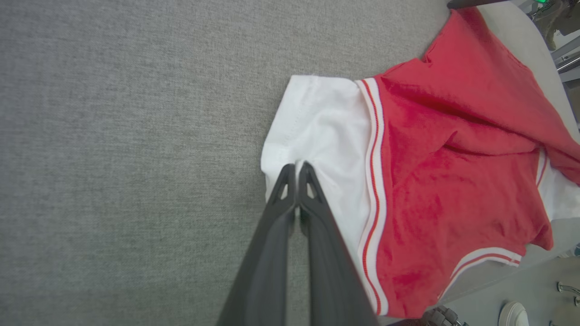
is the point at (247, 83) closer than 20 centimeters to the camera
True or false?
True.

Which is nearest the camera out of the point at (193, 136) and the point at (421, 107)?
The point at (193, 136).

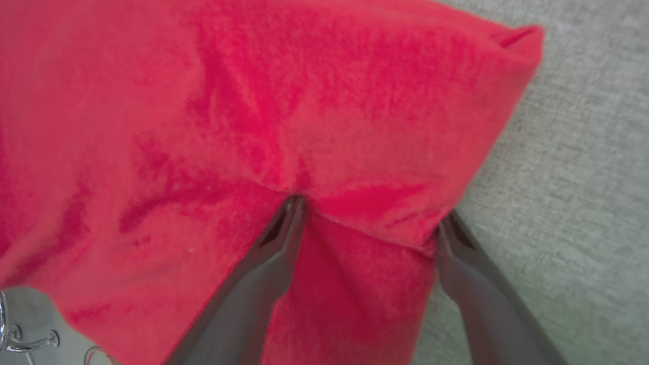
is the point at (593, 188) closer than 20 centimeters to the camera
True or false?
True.

Which is nearest the camera out of the point at (372, 346) and the point at (527, 225)?
The point at (527, 225).

